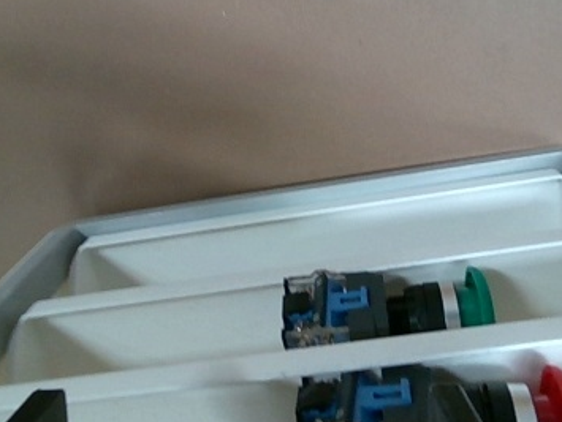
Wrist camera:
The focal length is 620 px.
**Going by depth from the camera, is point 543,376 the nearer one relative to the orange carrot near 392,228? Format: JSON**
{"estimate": null}

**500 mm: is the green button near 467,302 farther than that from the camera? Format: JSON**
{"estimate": false}

